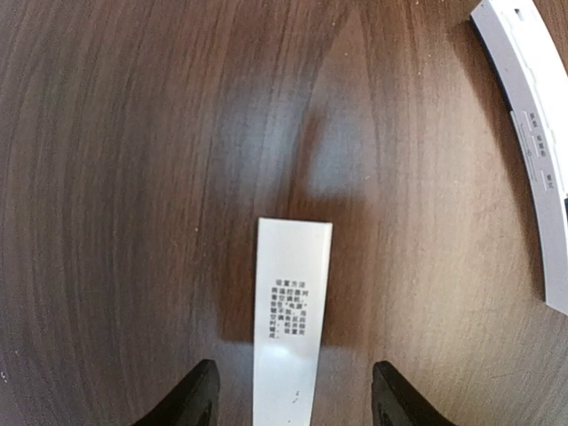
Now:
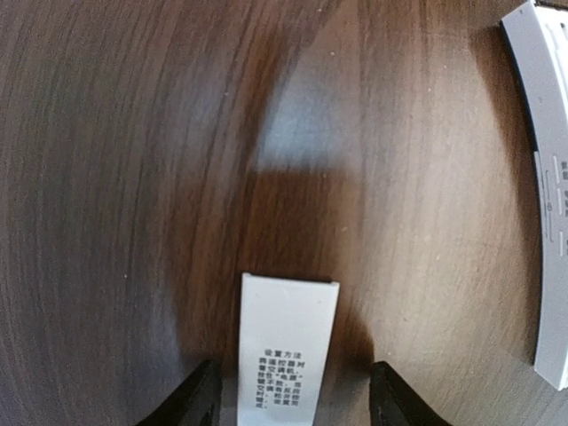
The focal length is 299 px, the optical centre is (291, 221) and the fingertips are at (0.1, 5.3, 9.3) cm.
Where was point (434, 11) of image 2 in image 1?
[417, 15]
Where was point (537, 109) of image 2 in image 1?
[506, 77]
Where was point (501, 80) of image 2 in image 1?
[476, 60]
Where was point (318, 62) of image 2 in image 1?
[336, 61]
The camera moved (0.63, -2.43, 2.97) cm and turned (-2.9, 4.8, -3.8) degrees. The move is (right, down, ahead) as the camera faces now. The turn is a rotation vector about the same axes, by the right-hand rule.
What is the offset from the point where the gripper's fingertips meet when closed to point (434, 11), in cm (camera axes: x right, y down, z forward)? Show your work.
Match in image 1: (417, 15)
Lens distortion: too large to triangulate
Estimated depth ≈ 7.9 cm
Right of the camera ≈ 5.0 cm
Down from the camera ≈ -7.4 cm
Offset = (right, down, depth) - fingertips = (5.0, -7.4, 7.9) - (0.1, 5.3, 9.3) = (4.9, -12.7, -1.4) cm
Would the fingertips close on that exact spot? no
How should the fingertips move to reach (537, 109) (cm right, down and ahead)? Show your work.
Match in image 1: (506, 77)
Lens distortion: large, but it has little effect on this depth
Without the rotation = (506, 77) rotated by (2.9, -4.8, 3.8) degrees = (484, 80)
Disparity in x = 484 - 537 = -53 px
Pixels from centre = 484 - 291 = 193 px
Depth = (focal length · move right - pixels from centre · move ahead) / disparity = (299 · 0.63 - 193 · 2.97) / (-53) = (188.37 - 573.21) / (-53) = -384.84 / (-53) = 7.3 cm
Right of the camera ≈ 8.3 cm
Down from the camera ≈ -3.8 cm
Offset = (right, down, depth) - fingertips = (8.3, -3.8, 7.3) - (0.1, 5.3, 9.3) = (8.2, -9.1, -2.0) cm
Would the fingertips close on that exact spot? no
